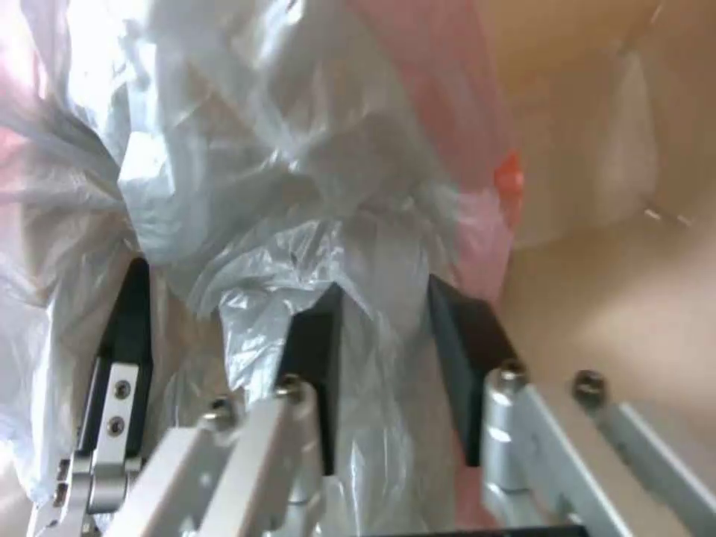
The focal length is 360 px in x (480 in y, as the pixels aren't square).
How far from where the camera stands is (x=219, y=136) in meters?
0.119
